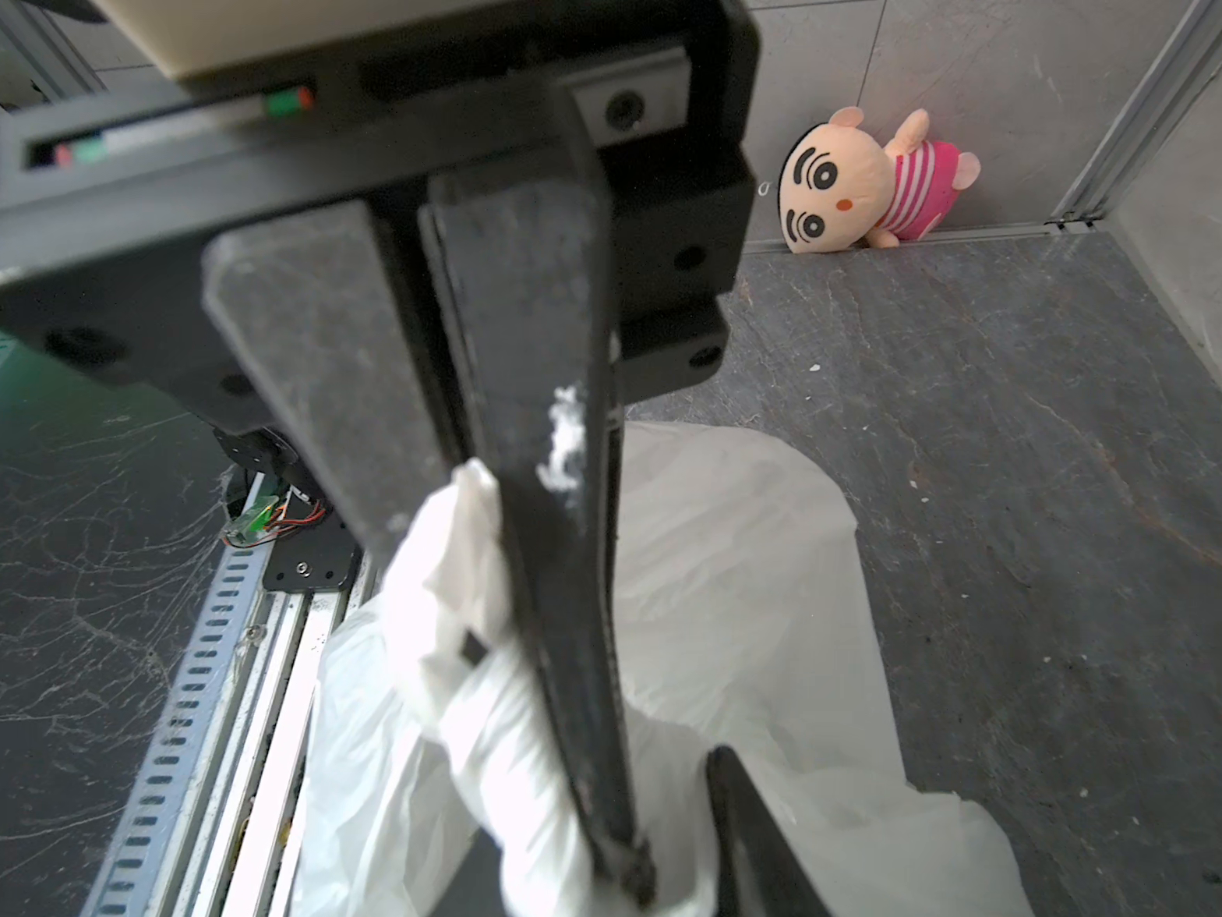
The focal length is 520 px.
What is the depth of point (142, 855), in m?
0.332
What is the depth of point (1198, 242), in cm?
47.7
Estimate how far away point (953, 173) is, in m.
0.512
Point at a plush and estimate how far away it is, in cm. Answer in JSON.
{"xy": [855, 186], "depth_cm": 50.1}
